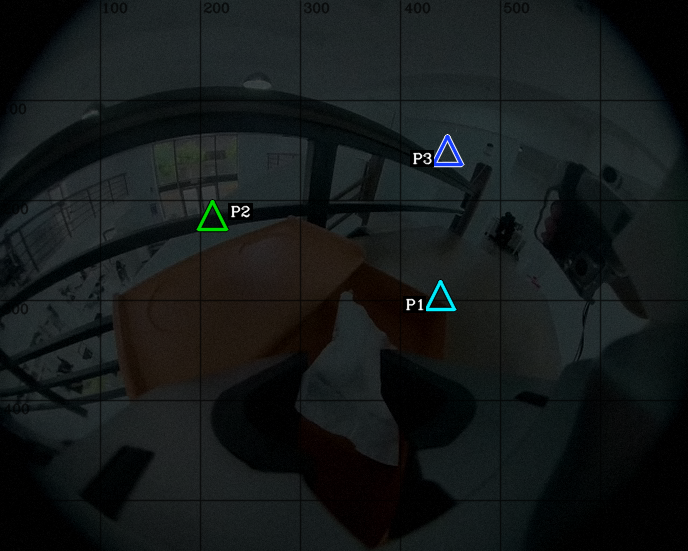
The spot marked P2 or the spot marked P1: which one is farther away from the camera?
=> the spot marked P1
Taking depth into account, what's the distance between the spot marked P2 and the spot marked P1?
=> about 0.49 m
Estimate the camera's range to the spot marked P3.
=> about 3.07 m
